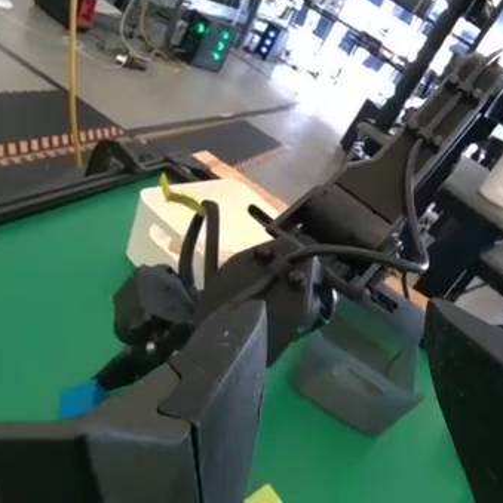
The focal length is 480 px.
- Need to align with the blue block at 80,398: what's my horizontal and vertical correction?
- 189 mm to the left / 193 mm down
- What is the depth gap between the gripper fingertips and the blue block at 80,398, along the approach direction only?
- 219 mm
